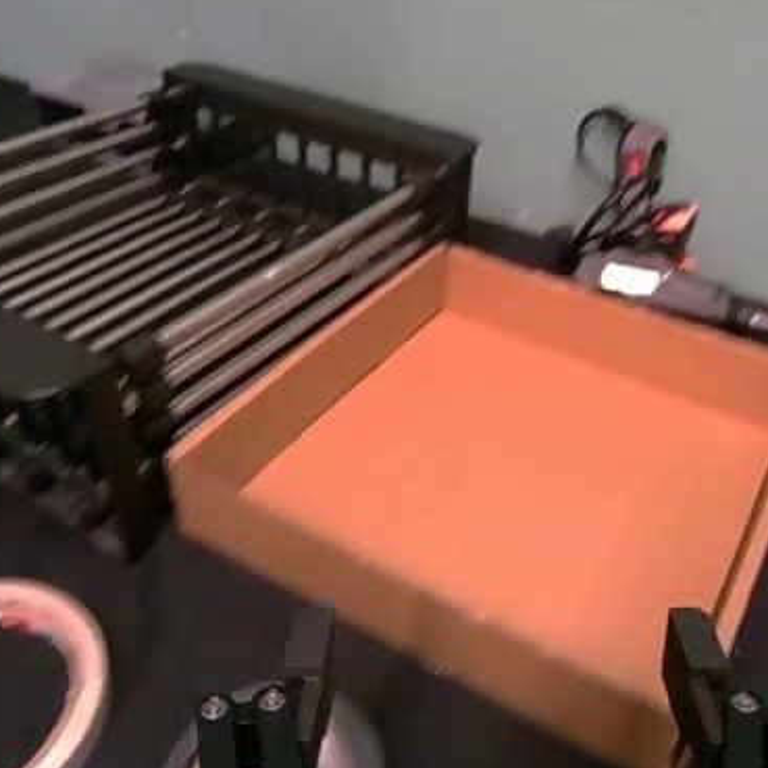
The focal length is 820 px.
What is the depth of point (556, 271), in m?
0.503
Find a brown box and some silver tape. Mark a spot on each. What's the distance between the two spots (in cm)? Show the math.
Brown box: at (510, 479), depth ~ 35.0 cm
Silver tape: at (352, 766), depth ~ 23.9 cm
Gap in the image plane ~ 8.8 cm
Depth gap = 35.0 - 23.9 = 11.1 cm
Distance = sqrt(gap in the image plane**2 + depth gap**2) = sqrt(8.8**2 + 11.1**2) = 14.2 cm
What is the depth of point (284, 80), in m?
0.588
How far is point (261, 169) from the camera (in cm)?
50.4
